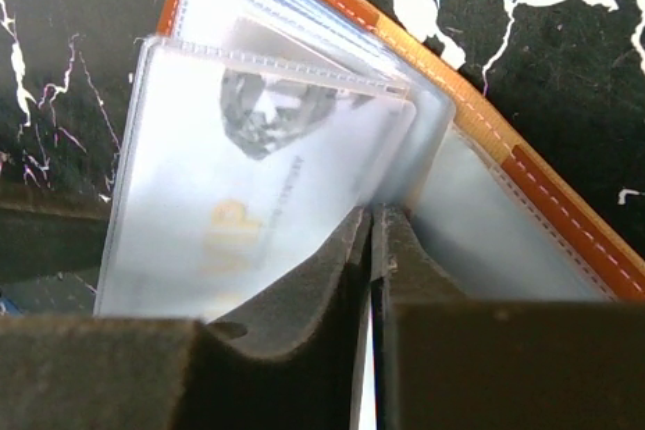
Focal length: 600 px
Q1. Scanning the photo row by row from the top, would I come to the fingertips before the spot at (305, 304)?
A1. Yes.

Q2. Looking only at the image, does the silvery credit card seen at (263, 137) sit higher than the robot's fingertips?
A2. Yes.

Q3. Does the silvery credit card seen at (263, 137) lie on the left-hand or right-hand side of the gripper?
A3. To bring the tool in line with the silvery credit card seen at (263, 137), nudge it left.

